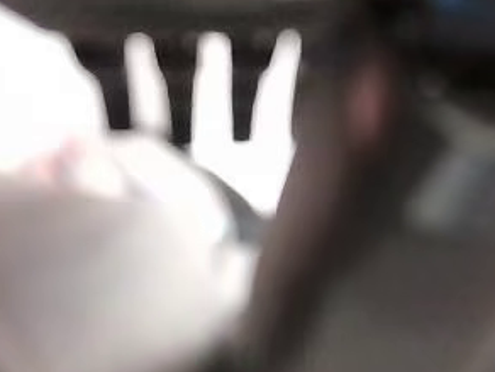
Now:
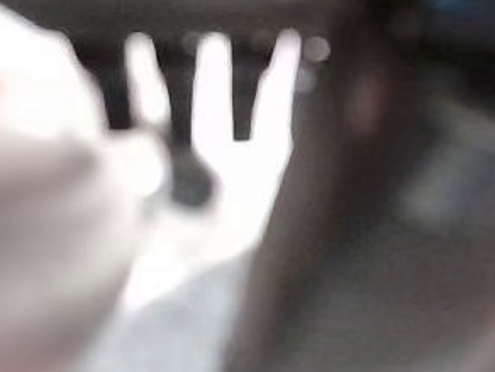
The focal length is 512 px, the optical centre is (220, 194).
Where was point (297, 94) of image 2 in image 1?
on the gripper
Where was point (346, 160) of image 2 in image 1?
on the gripper
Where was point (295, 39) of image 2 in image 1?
on the gripper
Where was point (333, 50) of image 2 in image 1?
on the gripper
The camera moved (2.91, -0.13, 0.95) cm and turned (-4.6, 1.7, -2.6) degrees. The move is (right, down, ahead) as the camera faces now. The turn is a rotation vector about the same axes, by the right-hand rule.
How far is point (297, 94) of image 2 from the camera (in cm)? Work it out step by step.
In image 1: it moves with the camera, so can't triangulate
Depth by eye: about 6.9 cm
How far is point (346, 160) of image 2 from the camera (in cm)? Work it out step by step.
In image 1: it moves with the camera, so can't triangulate
Depth by eye: about 5.7 cm
